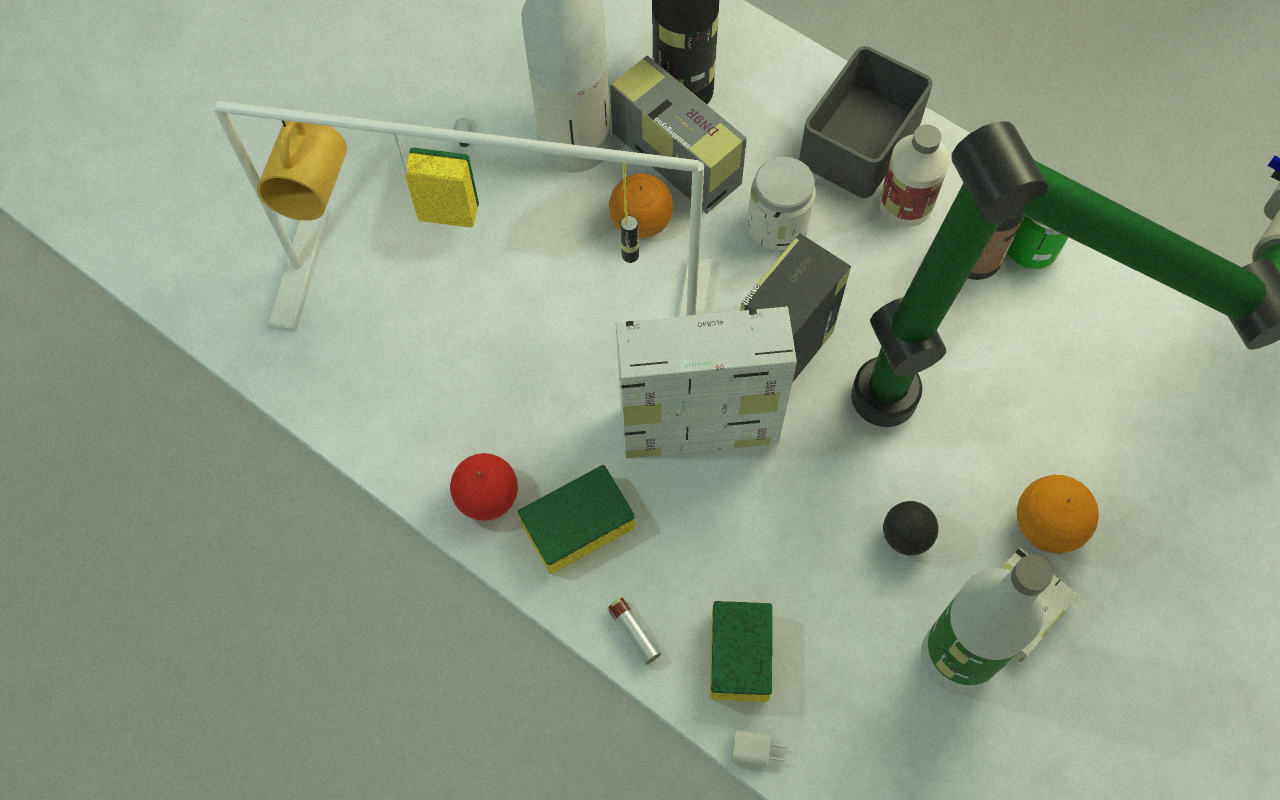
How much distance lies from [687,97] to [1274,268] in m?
0.657

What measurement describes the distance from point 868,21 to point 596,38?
152.2 centimetres

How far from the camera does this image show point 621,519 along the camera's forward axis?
138.2 centimetres

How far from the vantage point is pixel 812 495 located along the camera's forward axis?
1.432 m

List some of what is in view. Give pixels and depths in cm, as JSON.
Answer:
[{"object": "ball", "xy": [910, 528], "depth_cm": 135.9}, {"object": "charger", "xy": [753, 748], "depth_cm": 130.7}]

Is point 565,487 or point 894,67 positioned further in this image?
point 894,67

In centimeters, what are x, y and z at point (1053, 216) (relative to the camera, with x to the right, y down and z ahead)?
(34.0, -15.1, 109.4)

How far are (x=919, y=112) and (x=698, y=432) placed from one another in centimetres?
49.1

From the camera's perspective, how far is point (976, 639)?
3.865 feet

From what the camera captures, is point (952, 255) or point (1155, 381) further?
point (1155, 381)

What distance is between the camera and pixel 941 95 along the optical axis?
8.846ft

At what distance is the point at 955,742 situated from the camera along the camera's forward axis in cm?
132.5

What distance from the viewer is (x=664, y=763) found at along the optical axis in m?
2.170

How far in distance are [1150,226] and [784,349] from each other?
343 millimetres

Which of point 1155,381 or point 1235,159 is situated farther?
point 1235,159

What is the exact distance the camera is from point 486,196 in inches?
62.59

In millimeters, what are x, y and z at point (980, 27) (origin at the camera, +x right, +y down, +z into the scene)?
(709, -775, 2764)

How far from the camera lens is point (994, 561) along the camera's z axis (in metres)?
1.400
